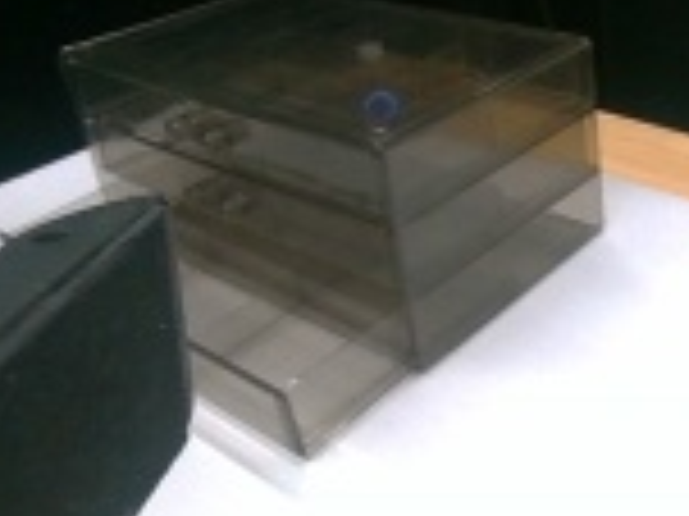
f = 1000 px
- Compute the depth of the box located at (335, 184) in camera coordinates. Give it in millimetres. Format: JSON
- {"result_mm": 400}
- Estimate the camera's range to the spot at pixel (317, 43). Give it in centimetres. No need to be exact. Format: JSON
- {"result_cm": 52}
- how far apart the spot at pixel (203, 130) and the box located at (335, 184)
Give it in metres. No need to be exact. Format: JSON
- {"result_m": 0.08}
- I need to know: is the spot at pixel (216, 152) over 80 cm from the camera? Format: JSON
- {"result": false}
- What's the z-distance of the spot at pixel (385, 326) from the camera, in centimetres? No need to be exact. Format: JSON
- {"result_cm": 41}
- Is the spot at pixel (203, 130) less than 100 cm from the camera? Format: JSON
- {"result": true}
